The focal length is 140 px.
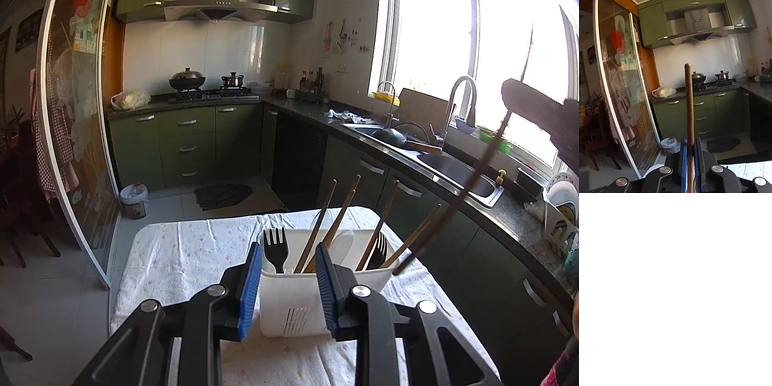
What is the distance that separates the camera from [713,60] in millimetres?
2241

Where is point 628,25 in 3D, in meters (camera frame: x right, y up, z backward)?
(-0.648, 0.961, -1.626)

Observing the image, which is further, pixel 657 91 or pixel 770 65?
pixel 657 91

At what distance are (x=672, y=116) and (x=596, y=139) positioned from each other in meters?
1.273

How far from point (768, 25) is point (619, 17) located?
1.916 m

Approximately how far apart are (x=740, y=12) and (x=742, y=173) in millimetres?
2118

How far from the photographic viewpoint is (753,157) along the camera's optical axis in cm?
131.8

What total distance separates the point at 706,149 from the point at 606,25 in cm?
197.8

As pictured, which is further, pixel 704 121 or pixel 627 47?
pixel 704 121

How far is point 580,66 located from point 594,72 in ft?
1.751

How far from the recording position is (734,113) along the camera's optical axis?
1810 millimetres

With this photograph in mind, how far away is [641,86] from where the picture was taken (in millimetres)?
1808

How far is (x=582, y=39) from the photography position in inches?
95.56

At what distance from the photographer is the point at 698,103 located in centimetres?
186.2

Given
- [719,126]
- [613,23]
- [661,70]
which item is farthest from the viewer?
[661,70]

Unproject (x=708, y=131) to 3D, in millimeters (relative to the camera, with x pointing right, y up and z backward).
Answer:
(486, -505, -1940)

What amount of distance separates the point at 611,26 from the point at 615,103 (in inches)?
32.68

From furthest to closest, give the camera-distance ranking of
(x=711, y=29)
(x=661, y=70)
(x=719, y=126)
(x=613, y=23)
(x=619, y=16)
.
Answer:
1. (x=661, y=70)
2. (x=719, y=126)
3. (x=711, y=29)
4. (x=619, y=16)
5. (x=613, y=23)

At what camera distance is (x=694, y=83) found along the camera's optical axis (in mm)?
2030

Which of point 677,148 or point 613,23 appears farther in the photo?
point 677,148

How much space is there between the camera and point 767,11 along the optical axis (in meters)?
1.266

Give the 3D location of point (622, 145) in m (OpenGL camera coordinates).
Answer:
(-0.493, -0.429, -1.142)

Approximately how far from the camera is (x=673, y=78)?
2416 mm
